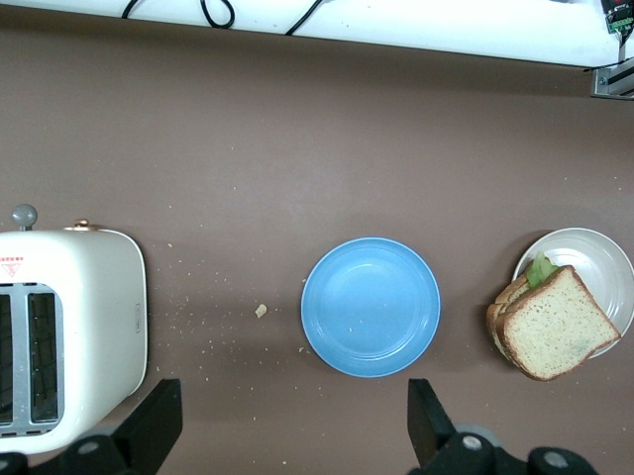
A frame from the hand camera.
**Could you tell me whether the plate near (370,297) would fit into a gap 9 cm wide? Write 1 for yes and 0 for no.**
0

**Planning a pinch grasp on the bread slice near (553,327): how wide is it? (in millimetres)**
138 mm

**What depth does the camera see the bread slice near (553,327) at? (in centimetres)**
50.0 cm

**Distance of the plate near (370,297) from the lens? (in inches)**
21.8 in

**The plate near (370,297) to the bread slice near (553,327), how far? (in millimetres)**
241 mm

